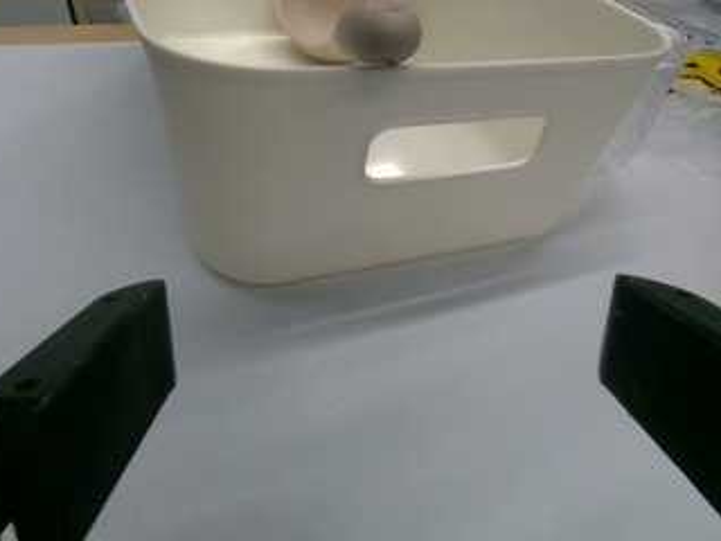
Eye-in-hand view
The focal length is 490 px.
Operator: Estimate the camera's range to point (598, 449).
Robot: 6.8 inches
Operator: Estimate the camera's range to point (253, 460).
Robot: 6.1 inches
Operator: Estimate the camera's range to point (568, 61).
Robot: 6.4 inches
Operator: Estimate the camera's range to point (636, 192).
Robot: 11.5 inches
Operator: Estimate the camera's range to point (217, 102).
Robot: 5.4 inches
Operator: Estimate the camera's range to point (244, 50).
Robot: 14.0 inches
